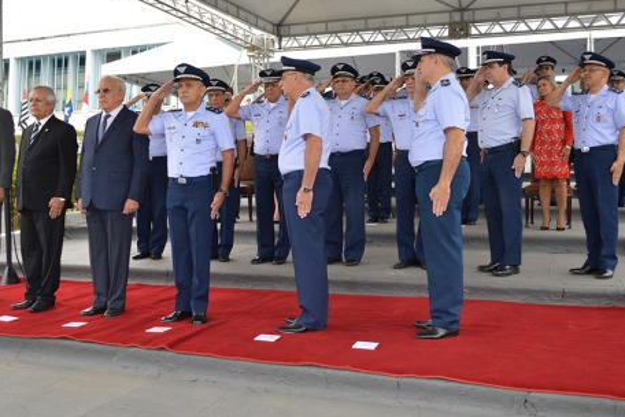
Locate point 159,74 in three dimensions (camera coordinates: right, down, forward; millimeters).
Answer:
(-3578, -3127, 14680)

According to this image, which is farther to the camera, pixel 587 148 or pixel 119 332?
pixel 587 148

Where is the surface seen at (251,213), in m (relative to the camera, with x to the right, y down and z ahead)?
(-0.80, 0.06, 8.33)

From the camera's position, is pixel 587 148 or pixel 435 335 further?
pixel 587 148

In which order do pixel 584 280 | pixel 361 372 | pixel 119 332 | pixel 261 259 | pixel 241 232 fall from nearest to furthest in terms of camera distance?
pixel 361 372, pixel 119 332, pixel 584 280, pixel 261 259, pixel 241 232

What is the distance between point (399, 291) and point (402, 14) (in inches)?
244

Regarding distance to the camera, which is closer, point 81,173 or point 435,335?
point 435,335

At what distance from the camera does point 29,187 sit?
194 inches

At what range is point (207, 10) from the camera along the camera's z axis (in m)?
11.2

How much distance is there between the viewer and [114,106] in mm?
4766

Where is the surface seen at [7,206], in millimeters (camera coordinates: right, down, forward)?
(-2739, -17, 5597)

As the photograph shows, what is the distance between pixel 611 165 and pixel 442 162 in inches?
79.9

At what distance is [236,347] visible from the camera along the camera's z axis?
3.80 m

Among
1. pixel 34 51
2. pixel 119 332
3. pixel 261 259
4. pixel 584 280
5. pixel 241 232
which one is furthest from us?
pixel 34 51

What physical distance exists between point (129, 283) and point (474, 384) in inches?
152

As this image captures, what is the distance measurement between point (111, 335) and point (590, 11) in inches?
329

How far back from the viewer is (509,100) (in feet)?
17.3

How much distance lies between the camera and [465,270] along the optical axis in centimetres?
546

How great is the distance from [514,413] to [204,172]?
249 centimetres

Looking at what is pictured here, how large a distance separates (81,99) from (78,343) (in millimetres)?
29258

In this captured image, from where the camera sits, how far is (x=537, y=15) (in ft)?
32.0

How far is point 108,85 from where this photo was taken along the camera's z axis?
4.70 meters

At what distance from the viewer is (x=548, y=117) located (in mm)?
6970
